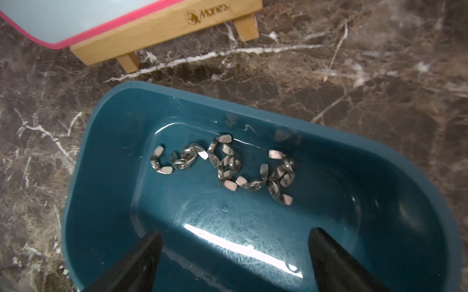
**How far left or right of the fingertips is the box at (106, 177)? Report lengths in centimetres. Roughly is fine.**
Close to 13 centimetres left.

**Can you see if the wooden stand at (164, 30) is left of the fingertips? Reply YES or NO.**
YES.

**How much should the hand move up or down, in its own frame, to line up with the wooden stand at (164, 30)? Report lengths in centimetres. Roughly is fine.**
Move the gripper 11 centimetres up.

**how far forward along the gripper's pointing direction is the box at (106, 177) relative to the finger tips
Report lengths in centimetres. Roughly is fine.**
About 7 centimetres, forward only.

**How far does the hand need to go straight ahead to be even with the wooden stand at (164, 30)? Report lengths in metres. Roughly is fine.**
0.11 metres from the fingertips.

